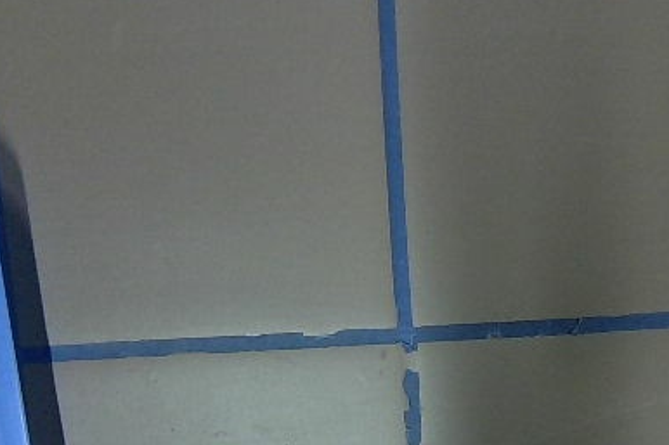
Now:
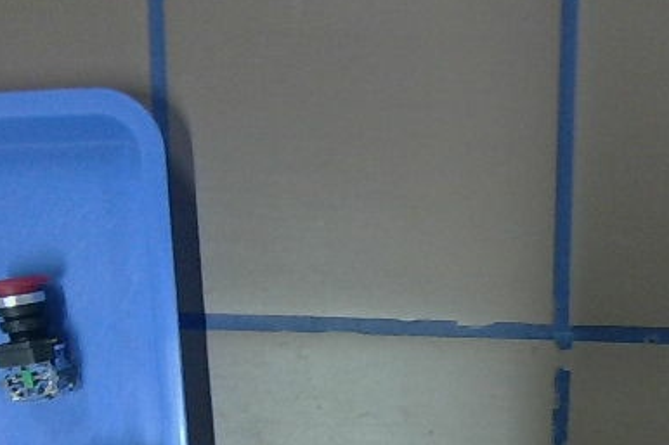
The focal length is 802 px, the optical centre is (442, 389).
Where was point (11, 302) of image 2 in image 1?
out of view
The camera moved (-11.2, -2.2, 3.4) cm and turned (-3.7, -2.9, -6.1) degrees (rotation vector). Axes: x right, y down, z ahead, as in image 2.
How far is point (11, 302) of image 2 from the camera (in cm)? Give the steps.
Match in image 1: out of view, so can't triangulate
Depth by eye ≈ 44.9 cm
